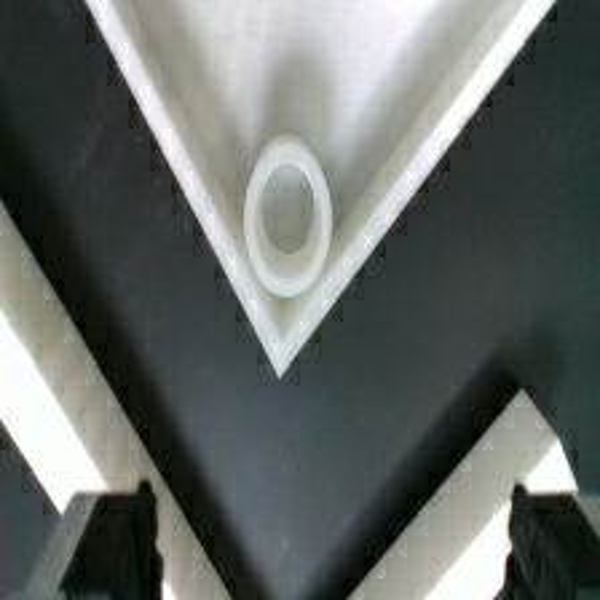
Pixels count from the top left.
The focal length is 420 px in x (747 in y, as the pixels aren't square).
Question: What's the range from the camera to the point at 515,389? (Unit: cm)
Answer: about 20.2 centimetres

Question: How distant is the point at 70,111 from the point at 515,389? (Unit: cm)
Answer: about 20.9 centimetres

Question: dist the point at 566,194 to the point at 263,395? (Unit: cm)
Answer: about 14.5 centimetres

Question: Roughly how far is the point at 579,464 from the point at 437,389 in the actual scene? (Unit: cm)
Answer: about 7.8 centimetres

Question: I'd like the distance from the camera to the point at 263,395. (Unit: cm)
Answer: about 19.6 centimetres

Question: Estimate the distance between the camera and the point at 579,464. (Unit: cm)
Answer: about 21.1 centimetres

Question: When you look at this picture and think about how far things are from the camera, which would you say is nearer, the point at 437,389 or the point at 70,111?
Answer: the point at 70,111

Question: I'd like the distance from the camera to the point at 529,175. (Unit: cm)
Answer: about 18.6 centimetres

